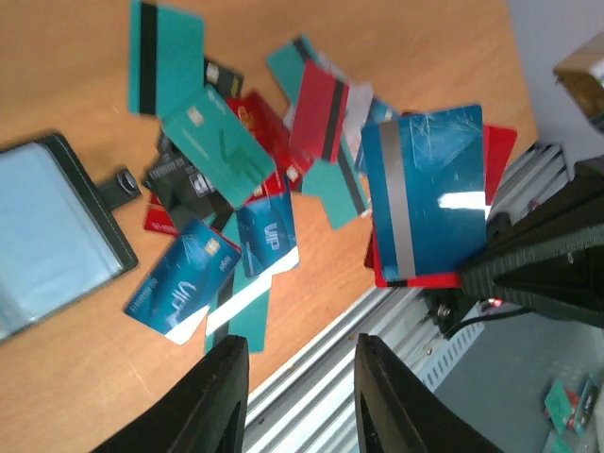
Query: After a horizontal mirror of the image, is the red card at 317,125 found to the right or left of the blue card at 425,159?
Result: right
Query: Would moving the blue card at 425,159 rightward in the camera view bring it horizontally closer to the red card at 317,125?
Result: no
